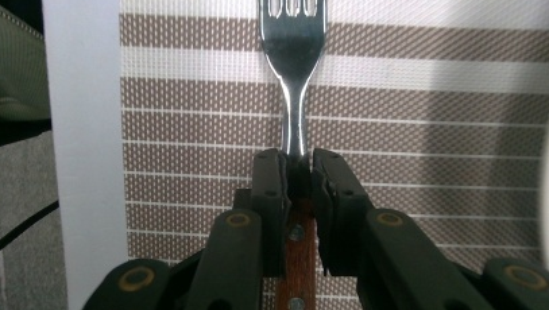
Input: whats closer to the camera the fork at [293, 54] or point [200, 239]
Output: the fork at [293, 54]
Input: How far off is the striped placemat at [422, 128] from whoever took this picture?
Output: around 11.7 cm
Input: What's the depth of point [243, 186] in this frame?
Output: around 12.2 cm
Input: What's the distance from my viewpoint to point [60, 159]?
Output: around 12.0 cm
